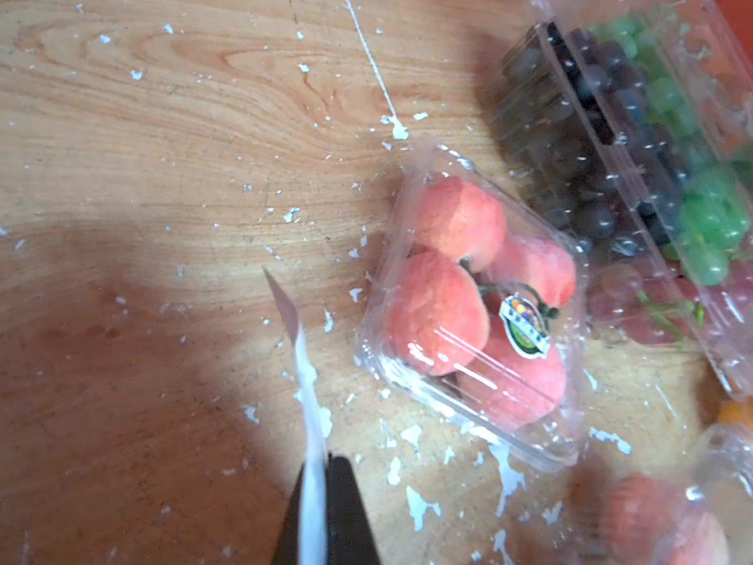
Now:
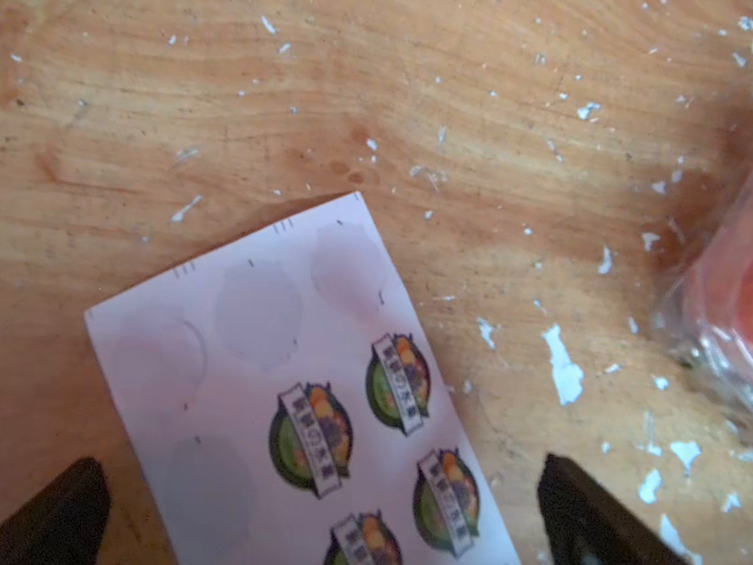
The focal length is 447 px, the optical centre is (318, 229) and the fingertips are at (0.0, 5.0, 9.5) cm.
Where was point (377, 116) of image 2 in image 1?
[121, 275]
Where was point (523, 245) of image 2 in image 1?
[265, 333]
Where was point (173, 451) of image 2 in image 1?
out of view
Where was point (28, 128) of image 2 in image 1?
out of view
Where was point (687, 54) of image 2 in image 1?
[352, 151]
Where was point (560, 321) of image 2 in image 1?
[305, 380]
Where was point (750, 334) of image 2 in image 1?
[403, 351]
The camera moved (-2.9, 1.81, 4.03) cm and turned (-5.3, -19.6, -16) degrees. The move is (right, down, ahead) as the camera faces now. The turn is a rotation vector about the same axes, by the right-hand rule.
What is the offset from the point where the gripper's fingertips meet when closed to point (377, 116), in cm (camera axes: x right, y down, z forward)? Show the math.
In image 1: (121, 275)
Lens distortion: small
Without the rotation = (121, 275) rotated by (5.3, 19.6, 16) degrees = (285, 200)
Disparity in x = 285 - 377 = -92 px
Pixels from centre = 285 - 318 = -33 px
Depth = (focal length × move right - pixels from centre × move ahead) / disparity = (447 × (-2.9) - (-33) × 4.03) / (-92) = (-1296.3 - (-132.99)) / (-92) = -1163.31 / (-92) = 12.6 cm
Right of the camera ≈ 1.7 cm
Down from the camera ≈ -3.0 cm
From the fingertips = (right, down, depth) - fingertips = (1.7, -3.0, 12.6) - (0.0, 5.0, 9.5) = (1.7, -8.0, 3.1) cm
Would closing now pinch that exact spot? no
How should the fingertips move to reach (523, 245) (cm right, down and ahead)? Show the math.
In image 1: (265, 333)
Lens distortion: small
Without the rotation = (265, 333) rotated by (5.3, 19.6, 16) degrees = (396, 294)
Disparity in x = 396 - 523 = -127 px
Pixels from centre = 396 - 318 = 78 px
Depth = (focal length × move right - pixels from centre × move ahead) / disparity = (447 × (-2.9) - 78 × 4.03) / (-127) = (-1296.3 - 314.34) / (-127) = -1610.64 / (-127) = 12.7 cm
Right of the camera = (x - centre x) × depth / focal length = (523 - 318) × 12.7 / 447 = 5.8 cm
Down from the camera = (y - centre y) × depth / focal length = (245 - 229) × 12.7 / 447 = 0.5 cm
From the fingertips = (right, down, depth) - fingertips = (5.8, 0.5, 12.7) - (0.0, 5.0, 9.5) = (5.8, -4.5, 3.2) cm
Would closing now pinch that exact spot? no
